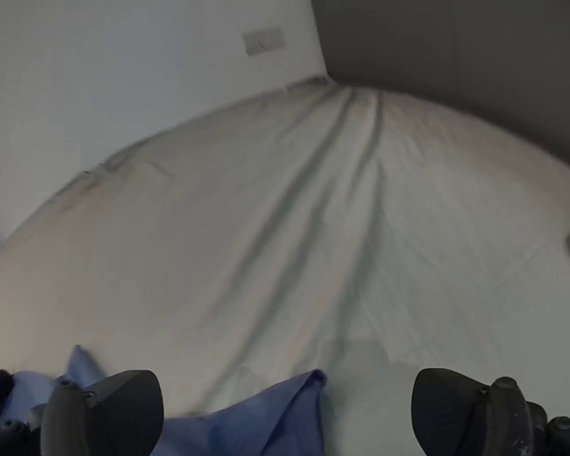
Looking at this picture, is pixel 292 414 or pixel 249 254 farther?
pixel 249 254

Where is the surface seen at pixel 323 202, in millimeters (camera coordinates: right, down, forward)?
(47, -32, 306)

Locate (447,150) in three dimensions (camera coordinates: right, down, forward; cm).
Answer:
(26.3, -13.3, 34.6)

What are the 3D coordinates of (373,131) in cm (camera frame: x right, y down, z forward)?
(16.7, -18.7, 44.3)

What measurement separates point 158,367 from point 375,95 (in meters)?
0.784

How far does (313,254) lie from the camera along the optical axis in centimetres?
24.7

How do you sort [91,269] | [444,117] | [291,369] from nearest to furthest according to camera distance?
[291,369], [91,269], [444,117]

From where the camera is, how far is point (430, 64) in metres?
0.479

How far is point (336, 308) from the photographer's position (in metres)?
0.196

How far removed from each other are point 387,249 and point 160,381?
0.796 feet

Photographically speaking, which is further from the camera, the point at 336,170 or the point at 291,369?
the point at 336,170

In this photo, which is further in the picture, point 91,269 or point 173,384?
point 91,269

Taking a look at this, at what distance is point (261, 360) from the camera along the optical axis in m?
0.174

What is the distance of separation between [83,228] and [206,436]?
55.5cm

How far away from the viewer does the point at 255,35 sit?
89.1 centimetres

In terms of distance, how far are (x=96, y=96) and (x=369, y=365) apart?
1.265 metres

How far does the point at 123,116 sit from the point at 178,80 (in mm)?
284

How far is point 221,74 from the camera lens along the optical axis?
947mm

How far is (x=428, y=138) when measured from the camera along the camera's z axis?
38.8 centimetres

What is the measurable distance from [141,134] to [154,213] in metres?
0.804

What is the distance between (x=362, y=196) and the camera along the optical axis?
299mm

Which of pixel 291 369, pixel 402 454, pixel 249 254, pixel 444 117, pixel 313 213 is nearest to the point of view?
pixel 402 454

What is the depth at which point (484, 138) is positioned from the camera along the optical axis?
36.1cm
